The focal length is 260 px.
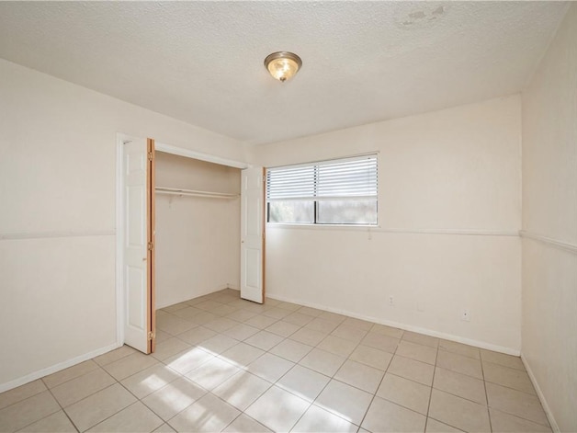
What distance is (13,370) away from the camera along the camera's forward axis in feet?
6.70

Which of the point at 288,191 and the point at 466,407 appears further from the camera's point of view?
the point at 288,191

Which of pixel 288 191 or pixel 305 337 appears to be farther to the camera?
pixel 288 191

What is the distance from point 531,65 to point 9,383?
4868mm

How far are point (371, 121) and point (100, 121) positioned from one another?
10.1ft

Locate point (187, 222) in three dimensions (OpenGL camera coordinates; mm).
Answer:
(-1626, -88, -4132)

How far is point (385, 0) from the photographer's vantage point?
1.45 metres

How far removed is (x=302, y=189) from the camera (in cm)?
408

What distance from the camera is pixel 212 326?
3.17 m

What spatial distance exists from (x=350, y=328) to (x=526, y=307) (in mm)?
1715

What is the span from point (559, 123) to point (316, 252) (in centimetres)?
279

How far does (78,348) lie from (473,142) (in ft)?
14.6

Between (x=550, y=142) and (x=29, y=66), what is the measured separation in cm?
409

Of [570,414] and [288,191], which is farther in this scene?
[288,191]

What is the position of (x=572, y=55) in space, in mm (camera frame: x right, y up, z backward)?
(1653, 936, -1508)

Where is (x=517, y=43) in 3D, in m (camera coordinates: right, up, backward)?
(1.61, 1.22, -1.82)

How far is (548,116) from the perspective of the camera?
189 cm

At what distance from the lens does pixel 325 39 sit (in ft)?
5.77

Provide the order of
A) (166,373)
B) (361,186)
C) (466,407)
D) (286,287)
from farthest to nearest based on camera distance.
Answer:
(286,287) > (361,186) > (166,373) > (466,407)

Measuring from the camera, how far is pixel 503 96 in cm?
260

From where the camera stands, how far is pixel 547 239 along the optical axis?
6.05 feet

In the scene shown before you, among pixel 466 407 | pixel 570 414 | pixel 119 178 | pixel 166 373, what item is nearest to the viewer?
pixel 570 414

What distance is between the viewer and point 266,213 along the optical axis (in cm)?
445
